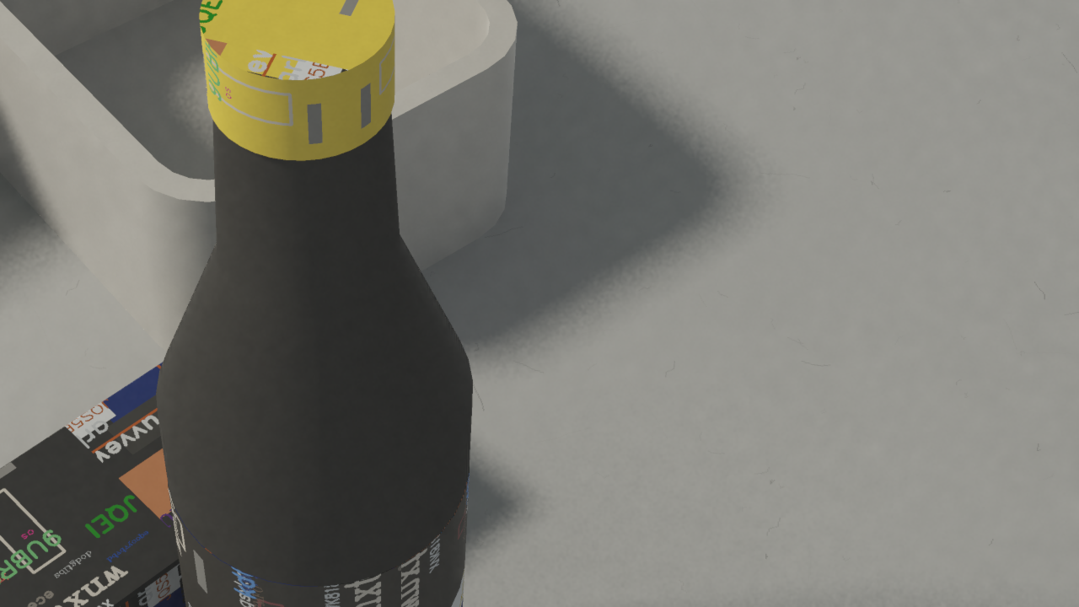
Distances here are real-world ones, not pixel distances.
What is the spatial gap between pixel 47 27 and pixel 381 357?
0.316 meters

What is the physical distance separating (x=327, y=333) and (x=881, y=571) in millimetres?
232

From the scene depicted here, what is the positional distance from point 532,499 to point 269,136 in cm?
24.1

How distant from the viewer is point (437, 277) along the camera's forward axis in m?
0.574

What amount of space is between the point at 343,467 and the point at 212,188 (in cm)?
17.0

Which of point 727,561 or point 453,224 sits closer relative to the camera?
point 727,561

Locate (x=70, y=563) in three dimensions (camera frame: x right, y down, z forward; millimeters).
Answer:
(-110, 61, 456)

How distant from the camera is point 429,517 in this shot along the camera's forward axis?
1.211 ft

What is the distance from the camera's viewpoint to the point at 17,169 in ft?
1.891

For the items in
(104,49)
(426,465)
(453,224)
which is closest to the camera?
(426,465)

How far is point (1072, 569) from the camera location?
519 millimetres

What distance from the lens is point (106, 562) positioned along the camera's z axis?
45.7 centimetres

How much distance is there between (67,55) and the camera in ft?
2.044

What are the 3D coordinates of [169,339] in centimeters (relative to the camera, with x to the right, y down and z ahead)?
(-10.4, 1.0, 54.4)

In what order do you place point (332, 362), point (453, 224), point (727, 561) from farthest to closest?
point (453, 224), point (727, 561), point (332, 362)

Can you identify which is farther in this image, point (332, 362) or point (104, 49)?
point (104, 49)

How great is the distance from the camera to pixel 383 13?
0.989 feet

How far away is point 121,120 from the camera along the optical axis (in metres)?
0.605

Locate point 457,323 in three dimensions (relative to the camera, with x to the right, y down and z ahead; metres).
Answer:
(-0.024, 0.006, 0.563)

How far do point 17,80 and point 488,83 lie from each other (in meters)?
0.130

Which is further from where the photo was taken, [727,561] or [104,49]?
[104,49]

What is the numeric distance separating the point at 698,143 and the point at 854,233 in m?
0.059

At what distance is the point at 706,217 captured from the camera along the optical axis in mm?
597
